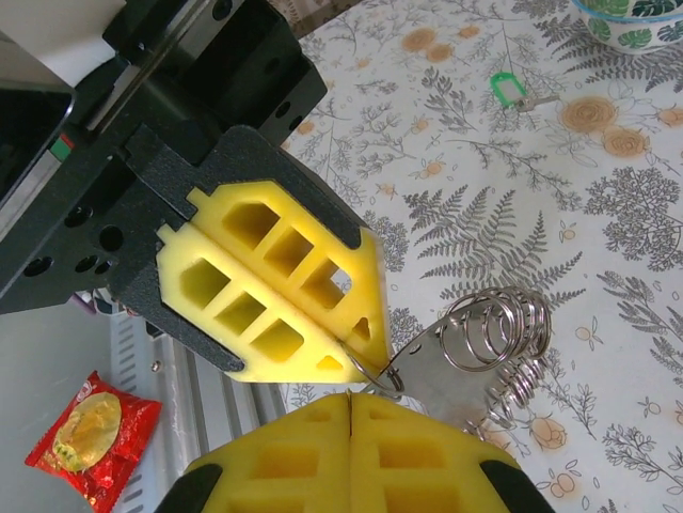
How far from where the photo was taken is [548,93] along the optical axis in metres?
0.364

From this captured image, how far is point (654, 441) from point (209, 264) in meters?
0.252

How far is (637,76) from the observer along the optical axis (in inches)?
13.33

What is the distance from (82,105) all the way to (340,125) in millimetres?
366

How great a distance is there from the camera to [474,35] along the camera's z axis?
438mm

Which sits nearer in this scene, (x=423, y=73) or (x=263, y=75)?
(x=263, y=75)

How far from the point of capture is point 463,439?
0.227 feet

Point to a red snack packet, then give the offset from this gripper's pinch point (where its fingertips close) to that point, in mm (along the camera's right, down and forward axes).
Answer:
[91,433], offset (-203, 105, 235)

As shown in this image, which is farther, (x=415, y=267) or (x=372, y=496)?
(x=415, y=267)

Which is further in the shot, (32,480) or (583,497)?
(32,480)

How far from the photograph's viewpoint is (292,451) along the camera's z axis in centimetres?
7.1

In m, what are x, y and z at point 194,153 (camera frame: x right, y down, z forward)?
(-0.033, -0.022, 0.090)

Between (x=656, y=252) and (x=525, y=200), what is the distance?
92mm

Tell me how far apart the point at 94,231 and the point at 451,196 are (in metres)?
0.294

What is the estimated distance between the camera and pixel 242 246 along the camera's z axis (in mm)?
96

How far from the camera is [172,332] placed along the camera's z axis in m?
0.101

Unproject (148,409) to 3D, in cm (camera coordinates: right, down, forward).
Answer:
(-15.8, 12.4, 33.4)

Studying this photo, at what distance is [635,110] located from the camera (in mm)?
324
